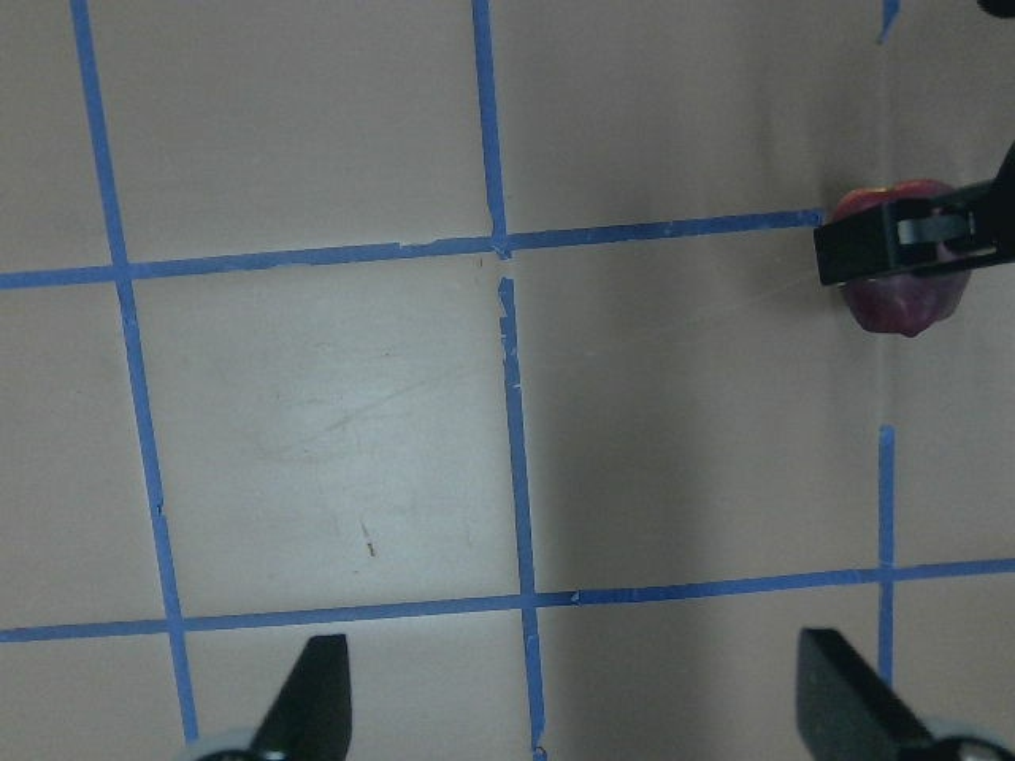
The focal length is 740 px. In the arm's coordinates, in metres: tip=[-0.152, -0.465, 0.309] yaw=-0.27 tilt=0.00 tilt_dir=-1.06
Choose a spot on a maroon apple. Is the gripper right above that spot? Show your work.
Maroon apple: at (904, 305)
Spot straight below the gripper: (533, 415)
Offset right in the image ≈ 0.203 m
Offset up in the image ≈ 0.068 m
Image right, in the arm's axes = (cos(yaw), sin(yaw)) = (cos(-0.27), sin(-0.27)) = (0.964, -0.267)
Image up, in the arm's axes = (-sin(yaw), cos(yaw)) = (0.267, 0.964)
Move = offset right · image right + offset up · image up = 0.203 · (0.964, -0.267) + 0.068 · (0.267, 0.964) = (0.214, 0.011) m
Target = tip + move = (-0.152, -0.465) + (0.214, 0.011) = (0.062, -0.454) m
Length of the move = √(0.214² + 0.011²) = 0.214 m
Lined up (within 0.02 m)? 0.214 ≥ 0.02, so no
